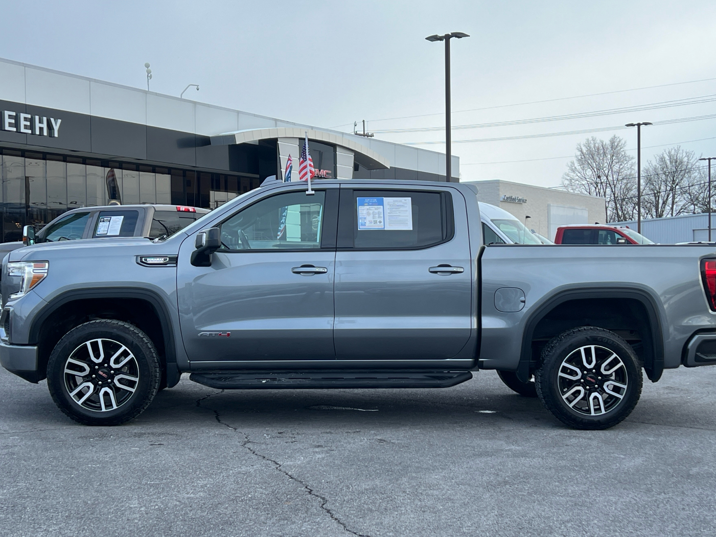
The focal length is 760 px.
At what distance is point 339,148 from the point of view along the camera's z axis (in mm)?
32707

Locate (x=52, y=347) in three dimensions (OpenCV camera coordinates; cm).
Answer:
(-250, 65, 624)

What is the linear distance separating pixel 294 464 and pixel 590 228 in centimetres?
1606

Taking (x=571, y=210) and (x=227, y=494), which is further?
(x=571, y=210)

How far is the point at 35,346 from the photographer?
592cm

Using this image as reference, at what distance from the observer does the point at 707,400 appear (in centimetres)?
727

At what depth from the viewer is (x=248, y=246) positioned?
19.9 ft

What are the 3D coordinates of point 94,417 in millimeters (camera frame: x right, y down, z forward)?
(-2027, 1148, 5851)

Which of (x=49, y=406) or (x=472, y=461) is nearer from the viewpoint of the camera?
(x=472, y=461)

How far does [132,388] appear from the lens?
5901mm

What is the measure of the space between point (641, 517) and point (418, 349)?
2.29 metres

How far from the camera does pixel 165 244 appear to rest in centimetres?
600

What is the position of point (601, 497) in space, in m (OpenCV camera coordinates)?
(1.38, 1.30, 4.26)

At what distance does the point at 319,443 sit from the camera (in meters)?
5.44

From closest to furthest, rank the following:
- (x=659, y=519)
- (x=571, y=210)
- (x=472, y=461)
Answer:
(x=659, y=519), (x=472, y=461), (x=571, y=210)

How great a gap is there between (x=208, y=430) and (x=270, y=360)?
716 mm

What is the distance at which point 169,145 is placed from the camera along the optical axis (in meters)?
27.4

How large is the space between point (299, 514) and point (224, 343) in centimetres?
214

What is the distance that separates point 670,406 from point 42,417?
559 cm

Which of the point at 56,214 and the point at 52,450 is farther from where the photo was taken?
the point at 56,214

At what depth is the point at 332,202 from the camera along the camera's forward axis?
6.14m

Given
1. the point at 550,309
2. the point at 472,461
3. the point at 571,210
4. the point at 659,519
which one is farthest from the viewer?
the point at 571,210

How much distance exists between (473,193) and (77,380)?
350 centimetres
